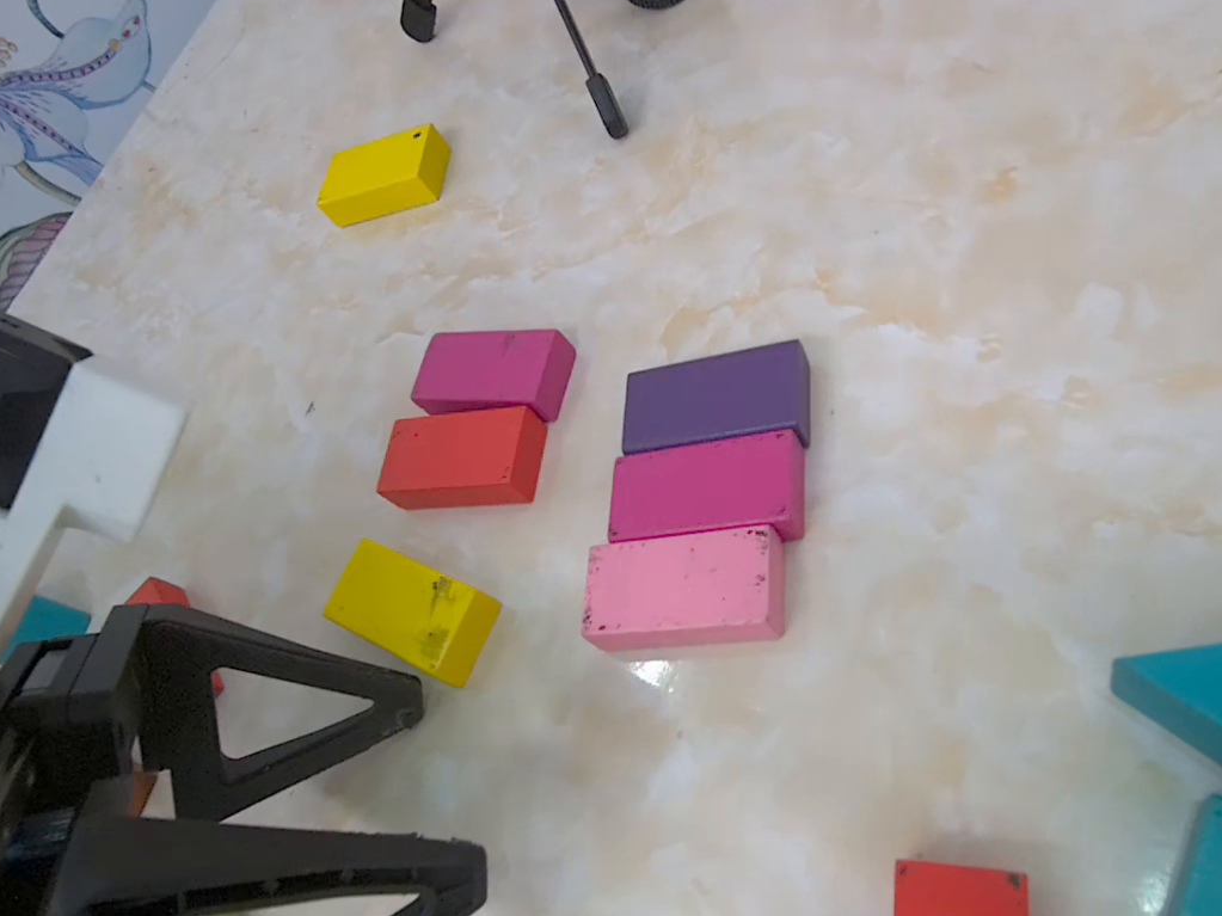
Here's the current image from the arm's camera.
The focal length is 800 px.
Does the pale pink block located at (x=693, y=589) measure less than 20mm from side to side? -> No
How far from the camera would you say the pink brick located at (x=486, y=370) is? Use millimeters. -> Approximately 300mm.
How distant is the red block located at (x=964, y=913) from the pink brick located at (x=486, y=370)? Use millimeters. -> 234mm or so.
